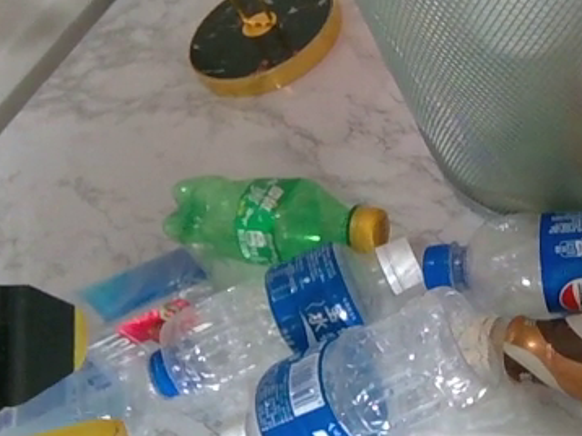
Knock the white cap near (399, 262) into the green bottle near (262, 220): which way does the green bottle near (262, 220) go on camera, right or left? left
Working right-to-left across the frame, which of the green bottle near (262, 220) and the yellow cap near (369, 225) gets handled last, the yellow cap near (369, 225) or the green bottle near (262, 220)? the green bottle
